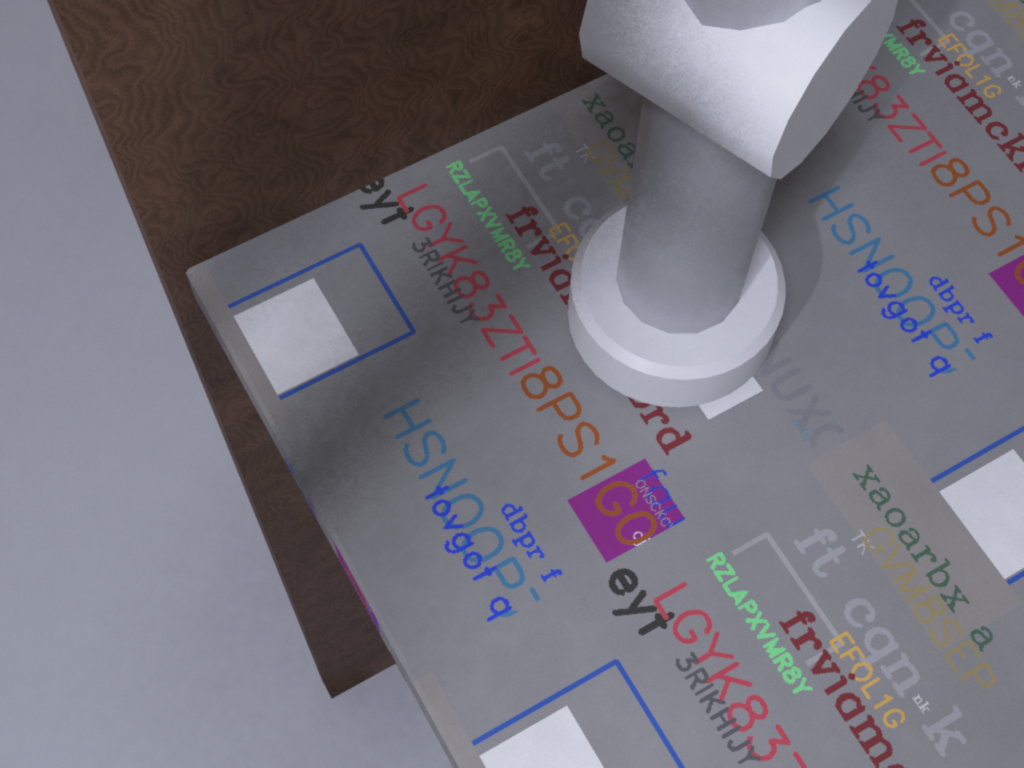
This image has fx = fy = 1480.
### what depth is the point at [604, 298] at
In m, please.
approximately 0.622 m

### what depth is the point at [797, 330] at
In m, please.
approximately 0.656 m

### what depth is the point at [680, 241] at
In m, please.
approximately 0.552 m

